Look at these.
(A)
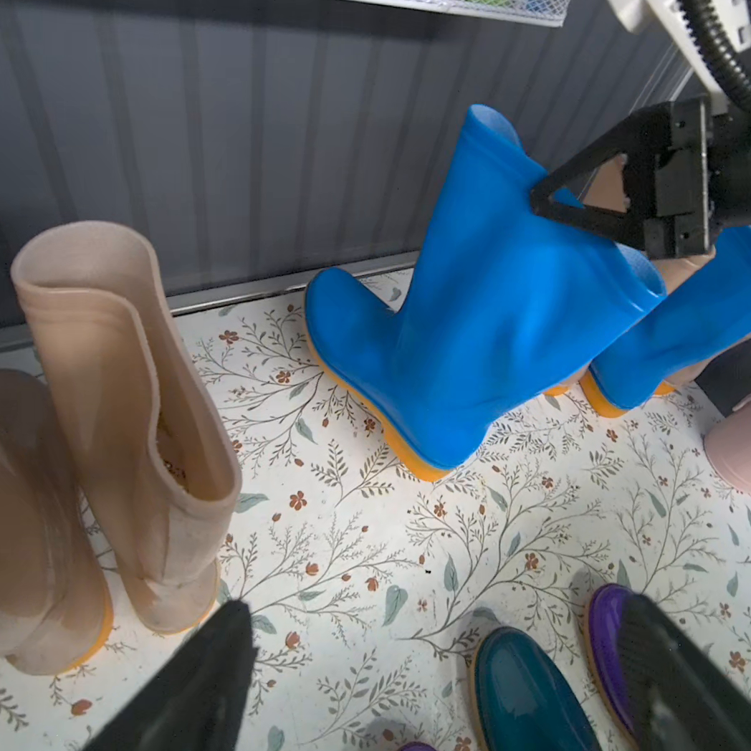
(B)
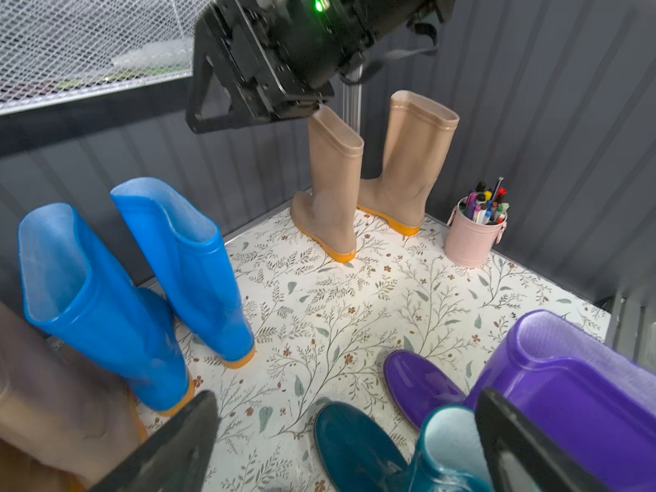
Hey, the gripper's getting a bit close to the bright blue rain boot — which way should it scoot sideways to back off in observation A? left
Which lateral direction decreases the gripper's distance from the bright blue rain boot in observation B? left
